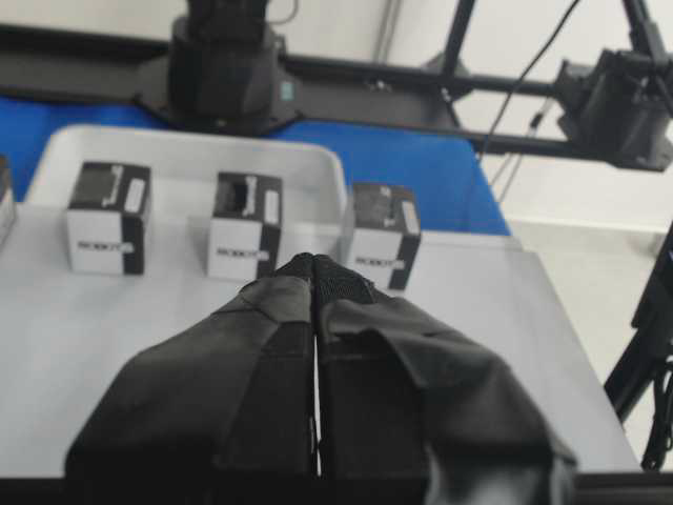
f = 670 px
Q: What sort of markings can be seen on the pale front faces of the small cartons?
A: There is dark lettering printed across their pale front faces.
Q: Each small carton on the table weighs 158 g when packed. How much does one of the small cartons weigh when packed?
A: 158 g
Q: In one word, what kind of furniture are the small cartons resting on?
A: Table
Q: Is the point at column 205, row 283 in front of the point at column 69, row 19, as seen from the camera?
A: yes
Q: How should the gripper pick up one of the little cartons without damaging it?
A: Grip its sides gently
